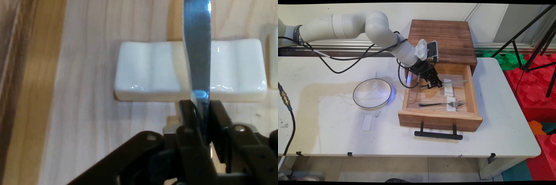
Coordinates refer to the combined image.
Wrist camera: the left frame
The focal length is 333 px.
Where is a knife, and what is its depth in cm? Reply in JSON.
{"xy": [197, 18], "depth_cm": 17.3}
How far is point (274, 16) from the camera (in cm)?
26.3
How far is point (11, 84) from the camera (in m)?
0.156
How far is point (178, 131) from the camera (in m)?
0.138
